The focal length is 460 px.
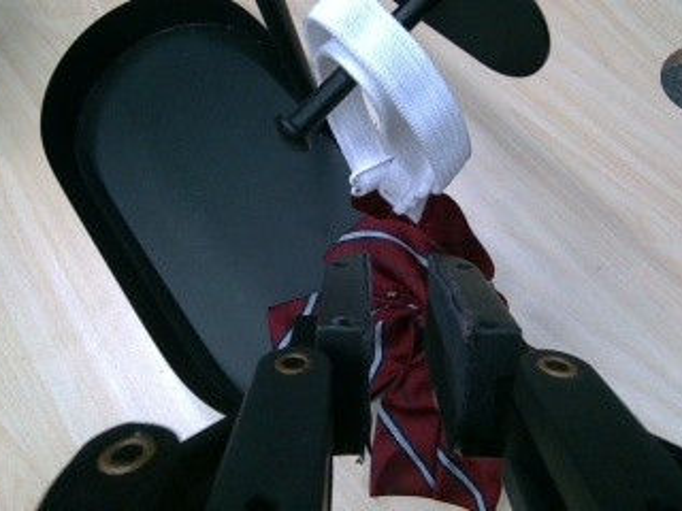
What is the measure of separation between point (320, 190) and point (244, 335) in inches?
3.71

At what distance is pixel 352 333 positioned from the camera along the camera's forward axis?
76 millimetres

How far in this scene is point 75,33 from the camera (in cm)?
34.9

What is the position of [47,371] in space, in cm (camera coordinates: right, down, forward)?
(-17.3, 6.9, 27.5)

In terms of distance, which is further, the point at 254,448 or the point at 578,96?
the point at 578,96

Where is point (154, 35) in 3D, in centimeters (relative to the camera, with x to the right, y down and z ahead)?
(-13.0, -15.4, 32.5)

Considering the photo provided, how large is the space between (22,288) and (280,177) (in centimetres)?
17.8

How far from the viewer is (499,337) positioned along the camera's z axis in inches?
2.72

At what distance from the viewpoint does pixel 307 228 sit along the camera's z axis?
27.0 cm

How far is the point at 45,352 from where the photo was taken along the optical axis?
0.279m

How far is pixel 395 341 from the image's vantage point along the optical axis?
0.215m

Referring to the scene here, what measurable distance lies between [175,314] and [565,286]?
0.709 feet

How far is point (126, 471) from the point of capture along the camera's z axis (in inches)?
2.17

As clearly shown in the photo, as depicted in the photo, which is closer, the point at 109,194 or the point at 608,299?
the point at 608,299

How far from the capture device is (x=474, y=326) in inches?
2.78

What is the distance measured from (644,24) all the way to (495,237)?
6.47 inches

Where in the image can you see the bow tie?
(401,352)

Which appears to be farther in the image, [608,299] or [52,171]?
[52,171]
